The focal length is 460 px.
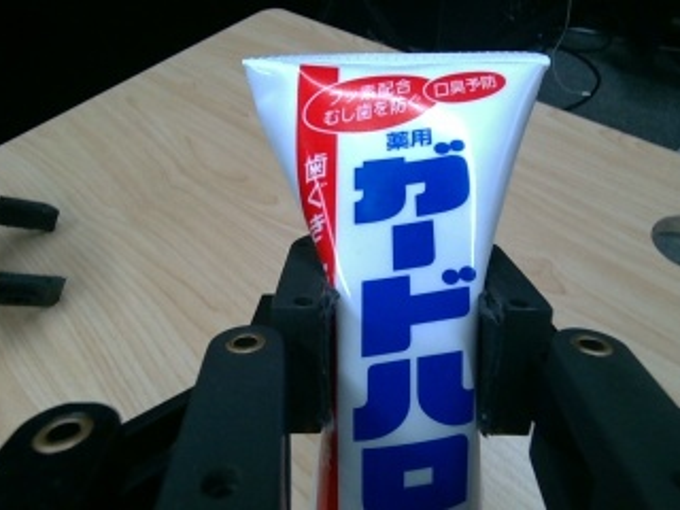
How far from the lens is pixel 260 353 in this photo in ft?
0.229

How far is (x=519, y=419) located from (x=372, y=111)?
0.060 meters

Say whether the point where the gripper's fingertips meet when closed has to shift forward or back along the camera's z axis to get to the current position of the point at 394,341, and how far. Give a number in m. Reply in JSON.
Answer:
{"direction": "back", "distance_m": 0.029}

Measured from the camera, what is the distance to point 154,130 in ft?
1.499

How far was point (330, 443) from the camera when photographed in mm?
87

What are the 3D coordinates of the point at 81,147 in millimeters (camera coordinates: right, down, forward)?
(-251, -104, 455)

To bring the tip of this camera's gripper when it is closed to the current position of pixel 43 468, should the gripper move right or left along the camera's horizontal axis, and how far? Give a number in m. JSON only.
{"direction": "left", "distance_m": 0.046}

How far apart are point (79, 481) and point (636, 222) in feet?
1.171

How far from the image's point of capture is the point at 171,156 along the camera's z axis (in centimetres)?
42.9

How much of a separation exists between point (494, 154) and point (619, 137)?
1.186 feet

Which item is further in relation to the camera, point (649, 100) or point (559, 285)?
point (649, 100)

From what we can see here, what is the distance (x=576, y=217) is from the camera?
32.3 cm

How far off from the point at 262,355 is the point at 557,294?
0.264 meters

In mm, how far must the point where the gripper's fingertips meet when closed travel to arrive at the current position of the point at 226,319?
217

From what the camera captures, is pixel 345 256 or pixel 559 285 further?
pixel 559 285

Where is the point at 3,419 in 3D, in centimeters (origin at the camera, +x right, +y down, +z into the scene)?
(-20.2, 9.9, 28.2)

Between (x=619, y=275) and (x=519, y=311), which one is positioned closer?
(x=519, y=311)

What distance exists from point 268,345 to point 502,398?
4.1 cm

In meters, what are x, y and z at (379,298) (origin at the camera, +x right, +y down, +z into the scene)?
(0.007, 0.008, 0.083)

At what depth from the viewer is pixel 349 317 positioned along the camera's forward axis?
0.084 meters

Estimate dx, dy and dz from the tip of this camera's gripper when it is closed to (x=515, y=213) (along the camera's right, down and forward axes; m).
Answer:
(0.116, -0.037, 0.221)

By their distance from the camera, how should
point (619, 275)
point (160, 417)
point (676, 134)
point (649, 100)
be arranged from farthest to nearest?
point (649, 100) > point (676, 134) > point (619, 275) > point (160, 417)

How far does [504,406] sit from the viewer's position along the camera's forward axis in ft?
0.261

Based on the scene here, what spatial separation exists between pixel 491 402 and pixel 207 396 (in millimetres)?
48

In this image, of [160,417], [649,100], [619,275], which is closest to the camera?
[160,417]

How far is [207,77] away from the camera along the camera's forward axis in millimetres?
510

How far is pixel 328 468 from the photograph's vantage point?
3.47 inches
